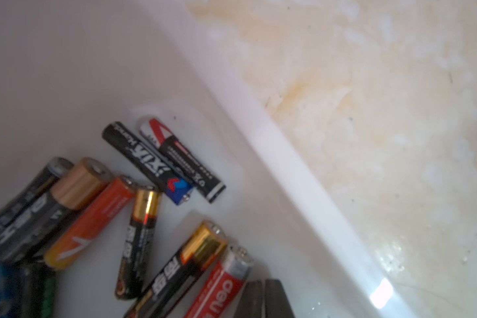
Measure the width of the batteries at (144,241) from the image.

11 millimetres

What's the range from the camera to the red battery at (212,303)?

87 millimetres

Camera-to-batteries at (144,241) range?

92 millimetres

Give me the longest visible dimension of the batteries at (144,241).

45 millimetres

